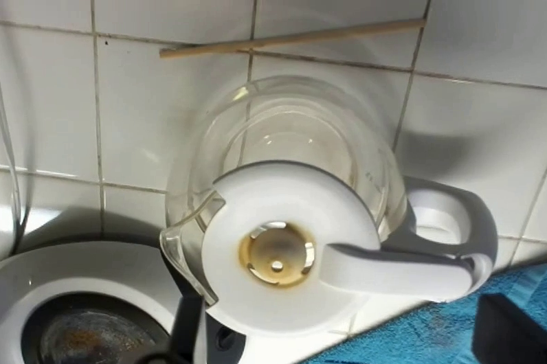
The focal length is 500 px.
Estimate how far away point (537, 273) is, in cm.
39.2
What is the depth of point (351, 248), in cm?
26.0
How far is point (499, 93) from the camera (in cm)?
34.8
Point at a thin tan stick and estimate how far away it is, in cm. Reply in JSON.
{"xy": [291, 40], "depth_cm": 34.1}
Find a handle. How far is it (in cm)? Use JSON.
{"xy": [480, 222], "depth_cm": 30.3}
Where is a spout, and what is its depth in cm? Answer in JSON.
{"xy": [189, 257], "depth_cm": 27.9}
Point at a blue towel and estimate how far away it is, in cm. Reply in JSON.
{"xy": [409, 344], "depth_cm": 44.4}
